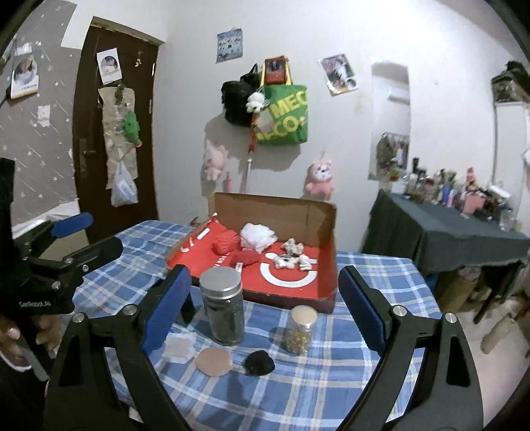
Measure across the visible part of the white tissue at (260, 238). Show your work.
Real span ≈ 9.4 cm
Opposite edges: (240, 234), (274, 242)
Span in pixels = √((274 − 240)² + (242 − 234)²) = 35 px
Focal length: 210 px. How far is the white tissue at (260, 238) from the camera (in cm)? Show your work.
Distance = focal length × real span ÷ span in pixels = 210 × 9.4 ÷ 35 = 56.4 cm
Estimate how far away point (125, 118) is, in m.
1.151
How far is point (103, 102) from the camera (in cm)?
93.3
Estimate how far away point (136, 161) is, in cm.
139.0
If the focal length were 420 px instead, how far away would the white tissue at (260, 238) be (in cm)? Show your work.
Distance = focal length × real span ÷ span in pixels = 420 × 9.4 ÷ 35 = 112.8 cm
